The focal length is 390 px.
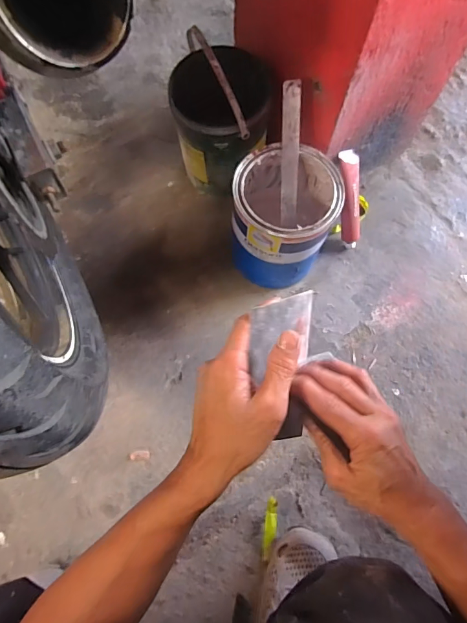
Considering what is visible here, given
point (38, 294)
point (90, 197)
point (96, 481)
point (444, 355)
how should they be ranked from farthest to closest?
point (90, 197), point (444, 355), point (96, 481), point (38, 294)

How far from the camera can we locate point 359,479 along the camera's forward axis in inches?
12.29

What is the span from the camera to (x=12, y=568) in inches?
24.06

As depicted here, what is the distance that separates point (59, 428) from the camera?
32.0 centimetres

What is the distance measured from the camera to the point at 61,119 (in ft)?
2.936

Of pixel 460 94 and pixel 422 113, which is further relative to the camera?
pixel 460 94

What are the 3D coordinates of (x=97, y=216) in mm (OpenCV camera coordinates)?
(-284, -198, 812)

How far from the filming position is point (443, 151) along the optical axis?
0.904 metres

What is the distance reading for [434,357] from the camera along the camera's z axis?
0.717m

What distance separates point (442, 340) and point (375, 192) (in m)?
0.340

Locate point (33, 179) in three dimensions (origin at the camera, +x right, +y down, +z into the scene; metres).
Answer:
(-0.209, -0.138, 0.408)

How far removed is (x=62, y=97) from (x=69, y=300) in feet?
1.903

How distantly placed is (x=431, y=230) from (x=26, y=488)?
35.45 inches

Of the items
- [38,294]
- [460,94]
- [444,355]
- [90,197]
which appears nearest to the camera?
[38,294]

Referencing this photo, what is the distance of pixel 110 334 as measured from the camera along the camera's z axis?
717 mm

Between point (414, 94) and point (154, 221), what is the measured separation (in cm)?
52.5

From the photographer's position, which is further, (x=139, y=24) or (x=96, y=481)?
(x=139, y=24)

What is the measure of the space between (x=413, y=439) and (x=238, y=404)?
1.679ft

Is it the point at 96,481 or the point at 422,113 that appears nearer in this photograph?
the point at 96,481

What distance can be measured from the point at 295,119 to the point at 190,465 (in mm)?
513

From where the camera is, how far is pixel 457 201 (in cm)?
85.2

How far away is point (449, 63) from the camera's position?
63.5cm

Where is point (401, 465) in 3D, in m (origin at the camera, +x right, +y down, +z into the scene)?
(0.134, 0.123, 0.310)
